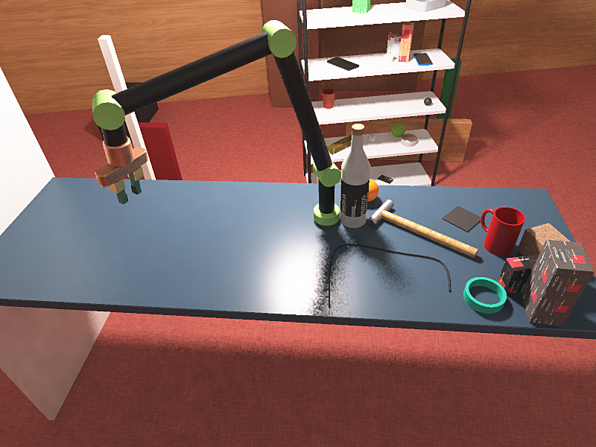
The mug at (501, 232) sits one hundred eight centimetres from the camera.
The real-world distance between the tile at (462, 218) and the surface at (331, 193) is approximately thirty-nine centimetres.
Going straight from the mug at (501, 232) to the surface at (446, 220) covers eighteen centimetres.
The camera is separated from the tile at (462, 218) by one hundred twenty-four centimetres.
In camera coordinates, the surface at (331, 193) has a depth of one hundred nineteen centimetres.
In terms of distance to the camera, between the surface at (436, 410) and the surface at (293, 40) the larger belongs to the surface at (436, 410).
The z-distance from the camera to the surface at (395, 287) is one hundred six centimetres.
